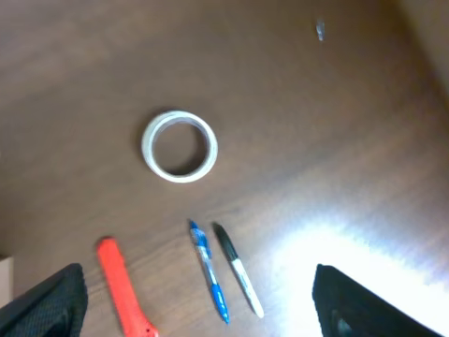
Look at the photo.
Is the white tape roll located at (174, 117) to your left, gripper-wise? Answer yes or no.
yes
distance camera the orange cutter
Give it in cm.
38.9
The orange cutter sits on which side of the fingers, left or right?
left
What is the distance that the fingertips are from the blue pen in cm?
32.0
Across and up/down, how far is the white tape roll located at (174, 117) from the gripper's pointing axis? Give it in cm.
left 3.9 / down 3.5
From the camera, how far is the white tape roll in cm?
40.0
